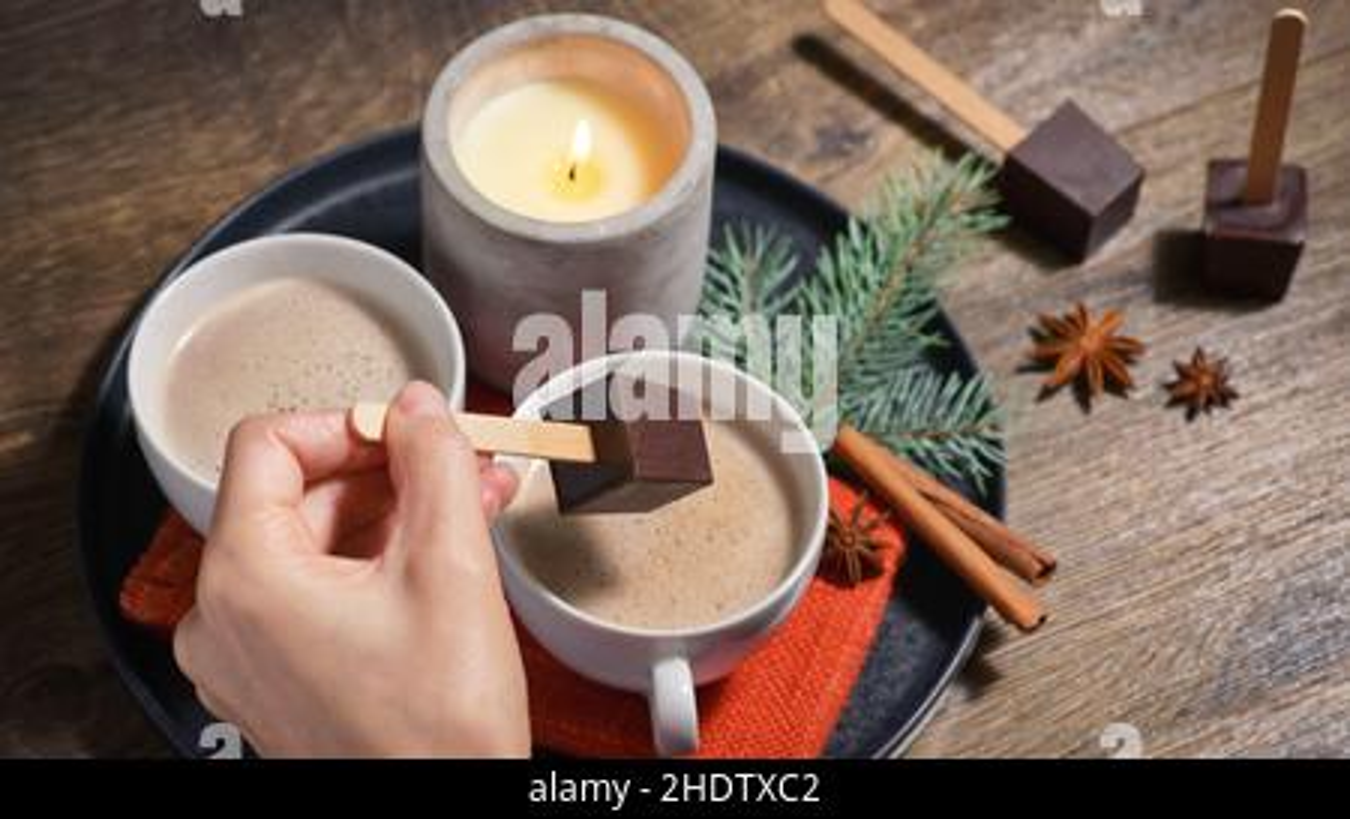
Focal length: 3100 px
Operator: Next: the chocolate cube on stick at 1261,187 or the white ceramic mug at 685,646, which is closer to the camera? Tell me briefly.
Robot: Pretty sure it's the white ceramic mug.
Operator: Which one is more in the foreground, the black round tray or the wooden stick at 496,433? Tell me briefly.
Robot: The wooden stick is closer to the camera.
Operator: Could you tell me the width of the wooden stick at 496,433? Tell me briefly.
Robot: I'd put it at 10 mm.
